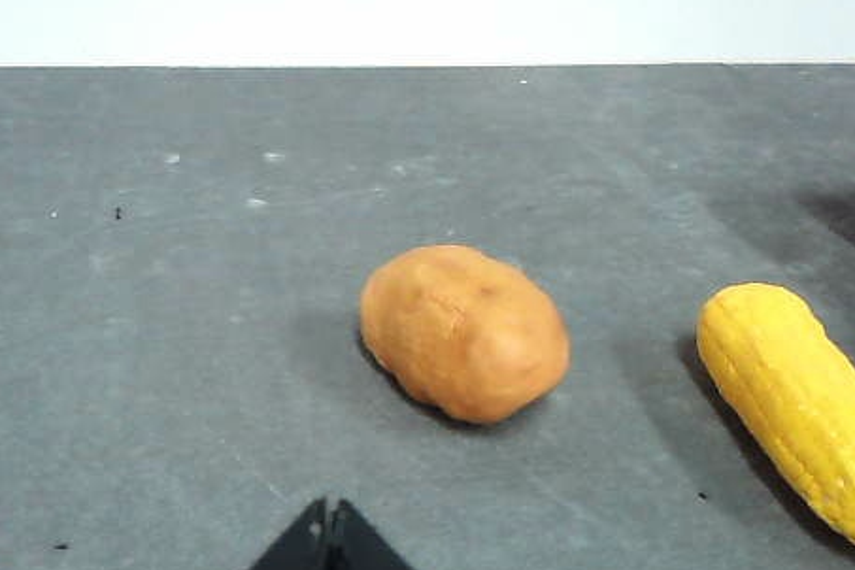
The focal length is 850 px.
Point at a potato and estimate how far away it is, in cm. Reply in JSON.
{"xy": [465, 333], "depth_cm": 30.0}
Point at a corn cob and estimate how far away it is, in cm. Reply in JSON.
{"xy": [810, 414], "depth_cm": 28.8}
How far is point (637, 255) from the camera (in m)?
0.455
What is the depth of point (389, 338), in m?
0.330
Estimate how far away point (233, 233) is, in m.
0.460
